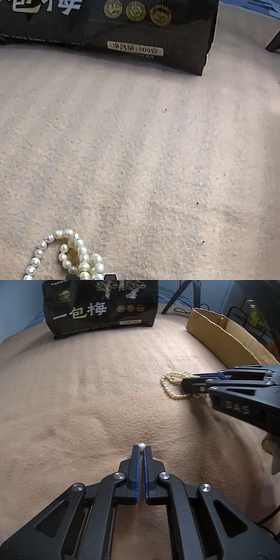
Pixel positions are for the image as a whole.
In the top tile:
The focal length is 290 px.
[request] checking depth order, the tan blanket near 4,161 or the spot at 176,108 nearer the camera?
Options: the spot at 176,108 | the tan blanket near 4,161
[reply] the tan blanket near 4,161
[request] Could you check if the spot at 4,27 is closer to the camera than 0.5 m?
Options: Yes | No
[reply] Yes
[request] Can you tell how far the spot at 181,11 is from the camera?
Options: 0.37 m | 0.20 m
[reply] 0.20 m
[request] At what distance from the camera does the spot at 80,24 appear?
Options: 0.23 m | 0.48 m | 1.00 m
[reply] 0.23 m
[request] Where along the depth axis is the spot at 117,78, counting from the camera?
Options: 0.37 m | 0.22 m
[reply] 0.22 m
[request] how far apart the spot at 181,11 and the tan blanket near 4,161
Options: 0.33 m | 0.04 m | 0.08 m | 0.16 m
[reply] 0.16 m
[request] what is distance of the spot at 274,225 to the camera
Options: 0.21 m | 0.14 m
[reply] 0.14 m
[request] Roughly how far is the spot at 125,48 from the spot at 117,78 in the actual scene?
Options: 0.03 m | 0.06 m | 0.18 m | 0.10 m
[reply] 0.03 m
